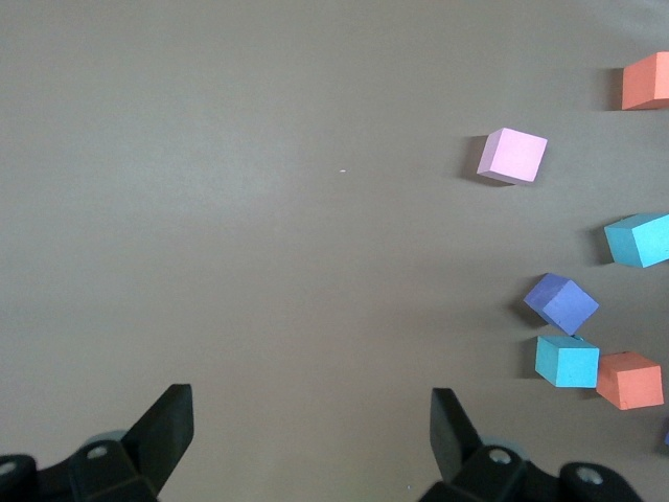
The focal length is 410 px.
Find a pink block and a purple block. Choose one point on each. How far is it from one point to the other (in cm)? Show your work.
Pink block: pixel (512, 156), depth: about 55.0 cm
Purple block: pixel (556, 298), depth: about 57.1 cm
Difference across the image: about 20.9 cm
Depth difference = 57.1 - 55.0 = 2.1 cm
Total distance = sqrt(difference across the image^2 + depth difference^2) = sqrt(20.9^2 + 2.1^2) = 21.0 cm
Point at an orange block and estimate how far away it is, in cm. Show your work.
Position in the image: (628, 377)
Edges: (625, 353), (631, 408)
Span in pixels = sqrt((631 - 625)^2 + (408 - 353)^2) = 55 px
Real span: about 8.3 cm
Depth = focal length * real span / span in pixels = 410 * 8.3 / 55 = 61.9 cm
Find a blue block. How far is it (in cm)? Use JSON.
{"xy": [638, 240], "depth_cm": 55.9}
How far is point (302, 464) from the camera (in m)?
0.663
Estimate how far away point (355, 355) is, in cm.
64.2
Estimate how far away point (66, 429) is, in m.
0.660
